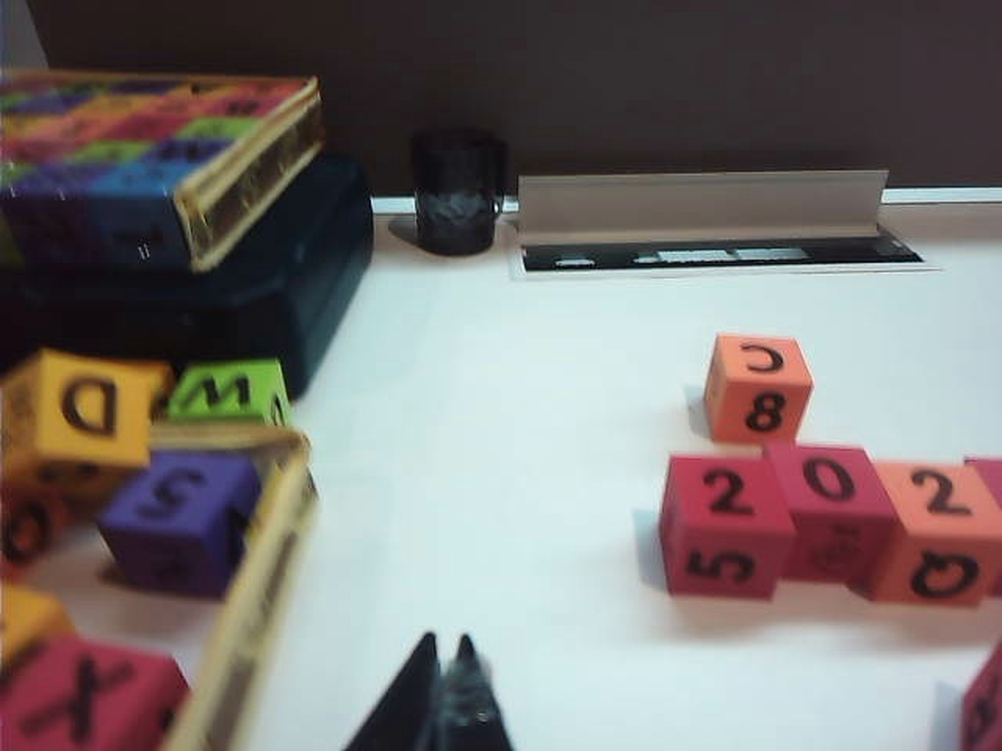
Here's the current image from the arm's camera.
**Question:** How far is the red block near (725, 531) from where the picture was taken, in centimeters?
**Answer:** approx. 32.6 cm

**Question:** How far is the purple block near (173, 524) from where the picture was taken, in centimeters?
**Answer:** approx. 32.0 cm

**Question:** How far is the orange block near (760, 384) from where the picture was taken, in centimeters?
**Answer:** approx. 42.3 cm

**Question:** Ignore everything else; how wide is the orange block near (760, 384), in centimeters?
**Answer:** approx. 6.4 cm

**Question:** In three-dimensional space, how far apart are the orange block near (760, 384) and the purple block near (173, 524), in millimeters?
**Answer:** approx. 322 mm

